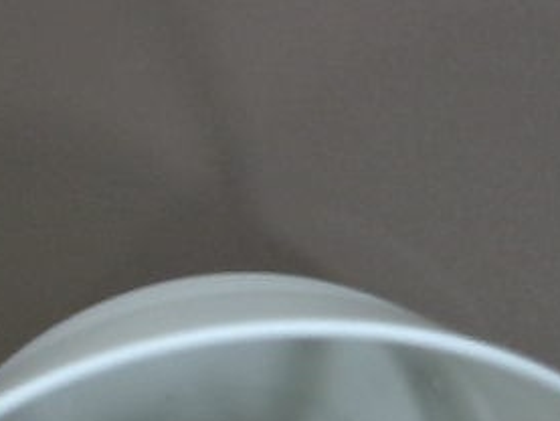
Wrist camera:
Find the distance between point x=389, y=215 and the camera. (Unit: cm)
Approximately 15.5 cm
need distance point x=413, y=25 to point x=47, y=160
(Unit: cm)
Approximately 6.2 cm
Looking at this photo, what's the depth of point x=269, y=379? (Unit: cm)
Approximately 15.3 cm
For this image, determine the depth of point x=69, y=276. (Unit: cm)
Approximately 14.9 cm
Estimate the camera's range to point x=7, y=341. (Unit: cm)
Approximately 14.9 cm
